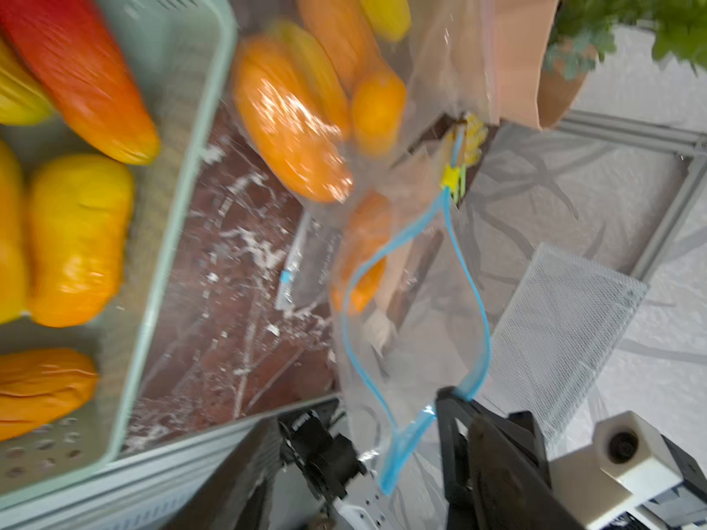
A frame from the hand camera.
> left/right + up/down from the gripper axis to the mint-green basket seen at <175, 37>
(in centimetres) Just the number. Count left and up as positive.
14.4, 12.8
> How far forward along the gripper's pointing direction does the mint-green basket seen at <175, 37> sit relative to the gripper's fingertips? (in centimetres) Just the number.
20.2
